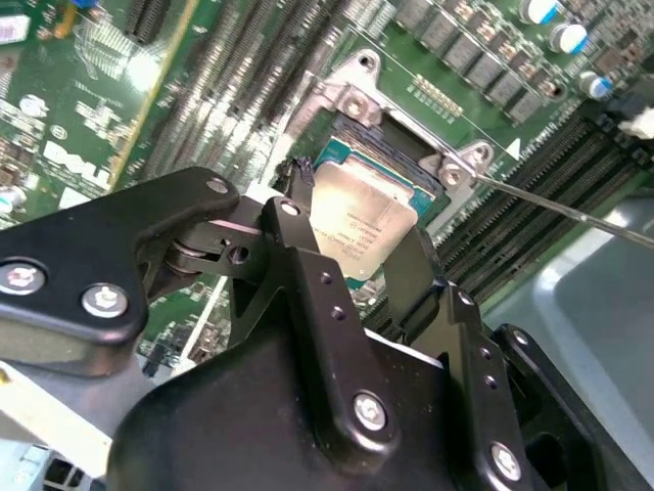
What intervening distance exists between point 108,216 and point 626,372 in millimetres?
165

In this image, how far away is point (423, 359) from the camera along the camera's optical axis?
9.4cm

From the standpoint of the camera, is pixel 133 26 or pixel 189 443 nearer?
pixel 189 443

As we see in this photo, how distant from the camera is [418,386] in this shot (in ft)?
0.276

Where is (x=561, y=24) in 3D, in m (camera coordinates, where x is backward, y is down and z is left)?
(-0.131, -0.071, -0.077)

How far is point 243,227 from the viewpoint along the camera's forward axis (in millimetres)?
107

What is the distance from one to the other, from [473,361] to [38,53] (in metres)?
0.171

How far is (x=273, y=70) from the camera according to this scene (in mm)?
141

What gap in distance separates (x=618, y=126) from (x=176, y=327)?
212 mm

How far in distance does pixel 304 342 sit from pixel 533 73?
0.127 meters

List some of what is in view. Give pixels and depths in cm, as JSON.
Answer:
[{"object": "cpu", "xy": [359, 217], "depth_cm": 15.3}]

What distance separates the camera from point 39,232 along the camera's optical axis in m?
0.067

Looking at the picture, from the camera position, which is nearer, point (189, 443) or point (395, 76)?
point (189, 443)

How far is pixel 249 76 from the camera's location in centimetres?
14.2

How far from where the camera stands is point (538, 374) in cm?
10.4

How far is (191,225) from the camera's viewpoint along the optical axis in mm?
98

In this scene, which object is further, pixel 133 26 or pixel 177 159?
pixel 177 159

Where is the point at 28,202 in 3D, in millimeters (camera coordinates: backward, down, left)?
(-173, -17, 129)
